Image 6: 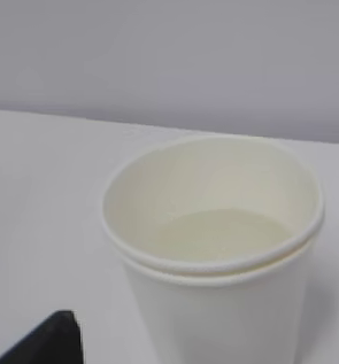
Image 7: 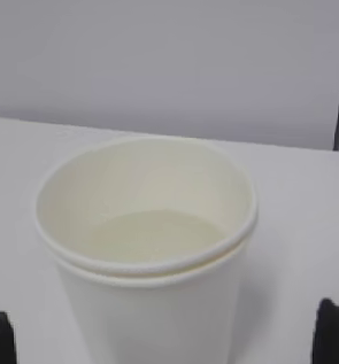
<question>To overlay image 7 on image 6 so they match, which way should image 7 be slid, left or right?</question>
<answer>Right.</answer>
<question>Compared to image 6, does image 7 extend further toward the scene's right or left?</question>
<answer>Right.</answer>
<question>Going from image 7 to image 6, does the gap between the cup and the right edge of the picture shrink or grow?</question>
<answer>Shrink.</answer>
